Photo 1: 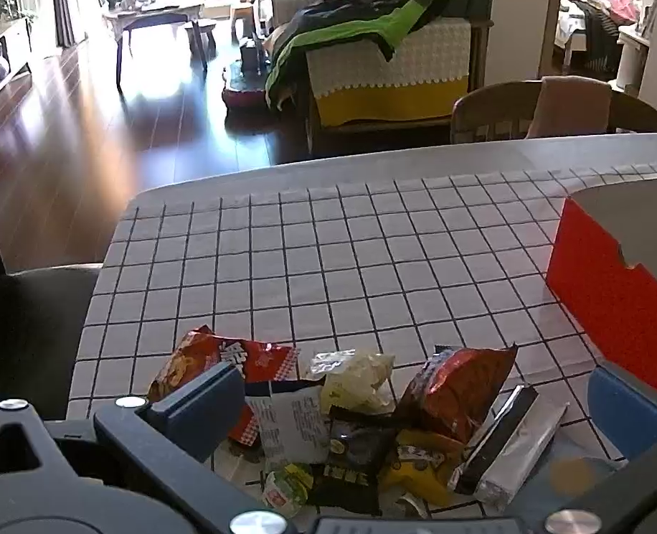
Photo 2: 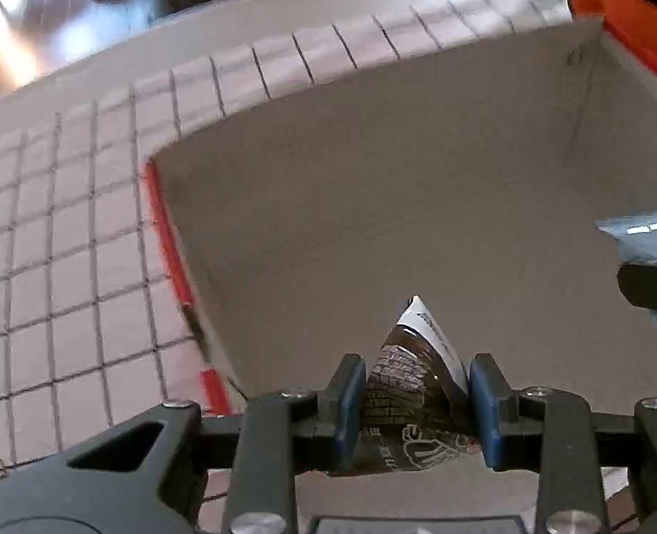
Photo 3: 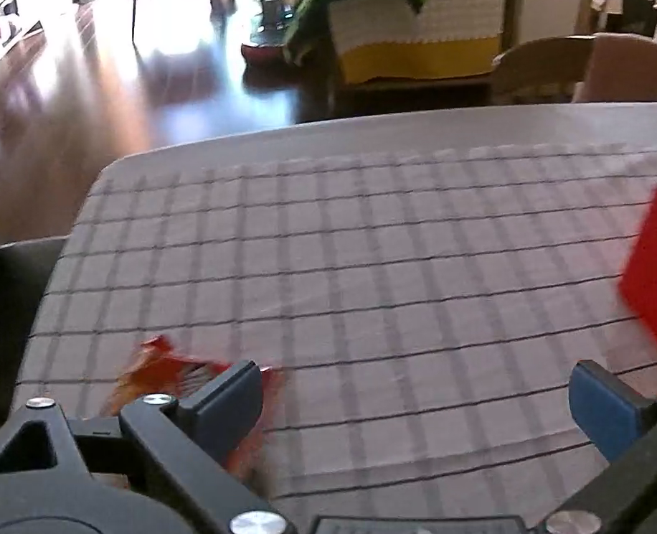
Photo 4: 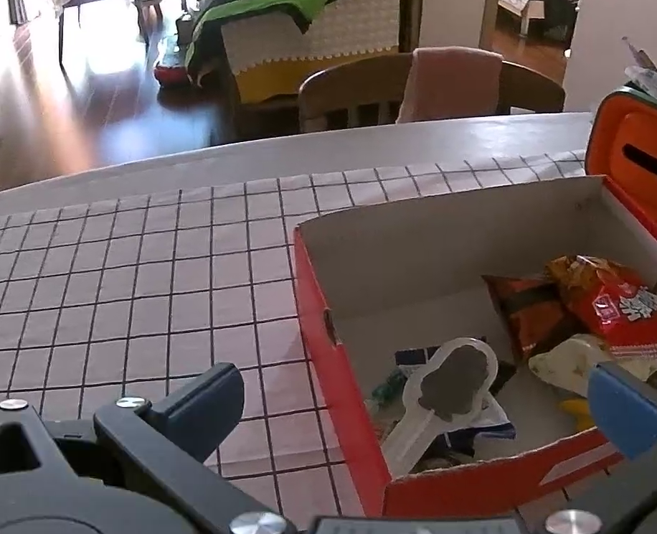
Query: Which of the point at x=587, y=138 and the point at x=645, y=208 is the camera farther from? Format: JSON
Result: {"value": "point at x=587, y=138"}
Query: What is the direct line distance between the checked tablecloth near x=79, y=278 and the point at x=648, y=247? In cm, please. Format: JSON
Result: {"value_cm": 51.9}
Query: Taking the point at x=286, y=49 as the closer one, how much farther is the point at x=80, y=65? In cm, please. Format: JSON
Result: {"value_cm": 118.6}
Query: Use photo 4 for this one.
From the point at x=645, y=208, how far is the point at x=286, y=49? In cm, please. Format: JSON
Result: {"value_cm": 158.2}
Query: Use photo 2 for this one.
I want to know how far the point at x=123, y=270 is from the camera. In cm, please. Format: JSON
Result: {"value_cm": 33.8}
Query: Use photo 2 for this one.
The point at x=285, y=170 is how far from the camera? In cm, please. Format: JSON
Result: {"value_cm": 27.9}
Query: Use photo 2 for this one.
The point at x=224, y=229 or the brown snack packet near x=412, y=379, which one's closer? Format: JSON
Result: {"value": "brown snack packet near x=412, y=379"}
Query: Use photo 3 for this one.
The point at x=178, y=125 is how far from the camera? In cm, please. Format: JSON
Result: {"value_cm": 223.2}
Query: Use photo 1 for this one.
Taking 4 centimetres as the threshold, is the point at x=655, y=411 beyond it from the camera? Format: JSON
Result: {"value": true}
